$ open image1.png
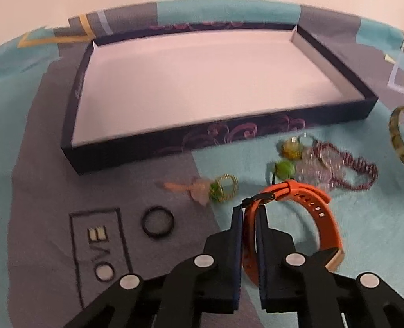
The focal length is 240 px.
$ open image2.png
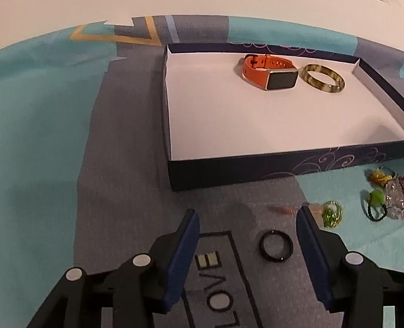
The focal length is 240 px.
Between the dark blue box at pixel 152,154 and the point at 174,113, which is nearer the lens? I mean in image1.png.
dark blue box at pixel 152,154
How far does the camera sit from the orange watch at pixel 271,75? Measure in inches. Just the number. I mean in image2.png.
9.3
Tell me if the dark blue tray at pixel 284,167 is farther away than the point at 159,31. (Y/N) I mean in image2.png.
N
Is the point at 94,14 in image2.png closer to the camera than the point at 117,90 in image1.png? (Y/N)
N
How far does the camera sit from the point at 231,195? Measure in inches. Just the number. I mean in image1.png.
6.6
